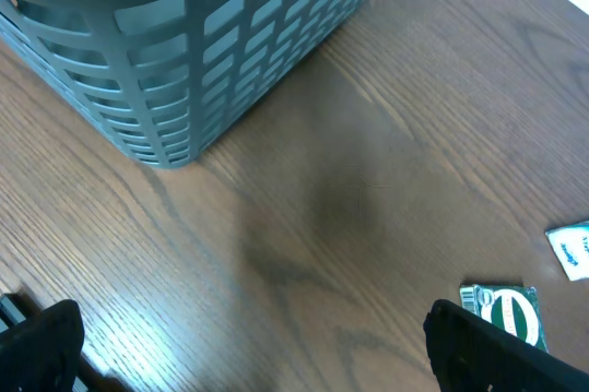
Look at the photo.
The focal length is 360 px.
| the mint packet located at (x=573, y=239) L-R distance from jaws | right by 0.33 metres |
| gripper advance to level with the mint packet located at (x=573, y=239) | 0.23 metres |
